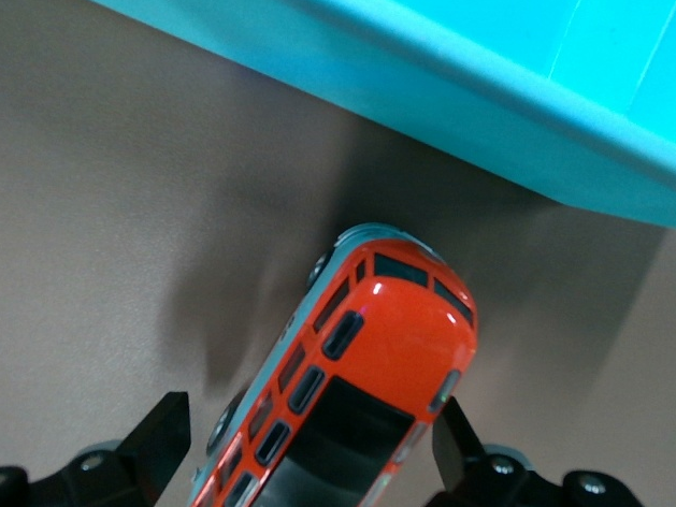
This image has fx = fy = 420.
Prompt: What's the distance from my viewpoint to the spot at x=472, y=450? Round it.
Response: 11 centimeters

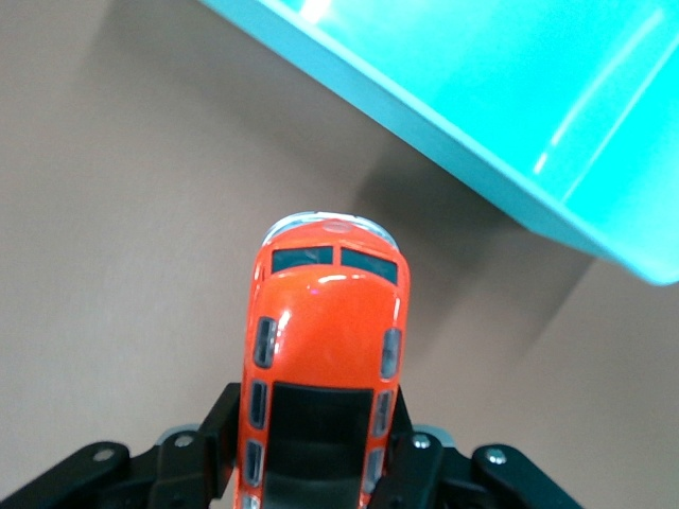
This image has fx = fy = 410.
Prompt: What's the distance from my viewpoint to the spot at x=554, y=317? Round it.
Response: 28 centimeters

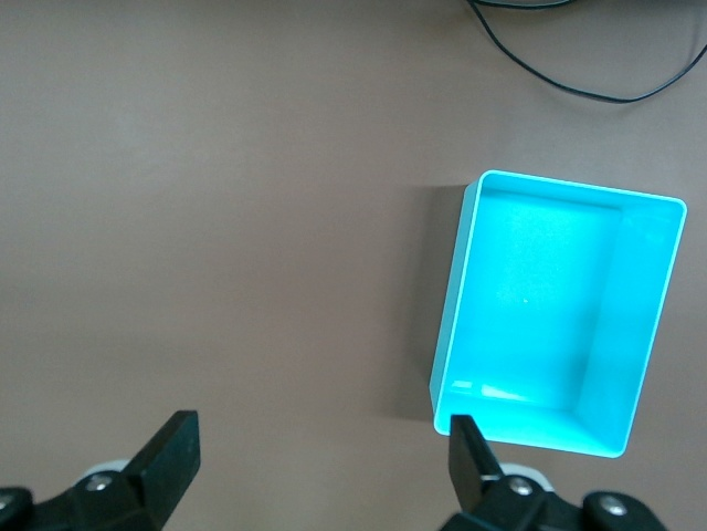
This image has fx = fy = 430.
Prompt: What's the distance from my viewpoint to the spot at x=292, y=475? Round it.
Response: 64 centimeters

